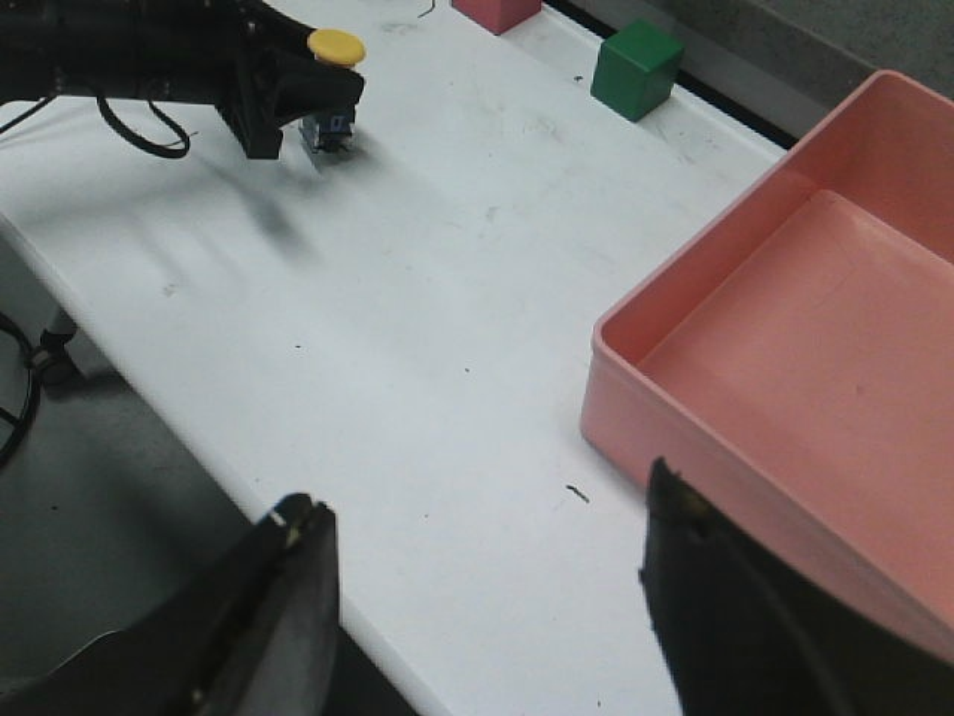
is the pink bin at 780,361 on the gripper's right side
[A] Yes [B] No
A
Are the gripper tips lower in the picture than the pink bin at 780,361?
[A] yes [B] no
A
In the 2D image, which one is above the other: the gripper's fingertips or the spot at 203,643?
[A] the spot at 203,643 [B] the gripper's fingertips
B
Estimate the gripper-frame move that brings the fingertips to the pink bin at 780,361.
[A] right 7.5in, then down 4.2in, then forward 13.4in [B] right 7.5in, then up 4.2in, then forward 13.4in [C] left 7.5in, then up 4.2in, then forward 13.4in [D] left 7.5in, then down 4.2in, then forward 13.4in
A
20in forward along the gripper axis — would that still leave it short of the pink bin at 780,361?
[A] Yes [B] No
B
